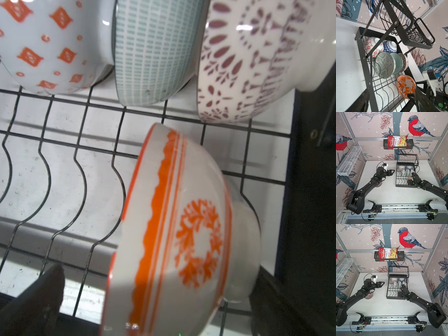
Q1. wrist cam: the orange bowl located at <179, 233> above or below the jaws' center line, how far
A. 4 centimetres up
B. 4 centimetres down
A1. A. 4 centimetres up

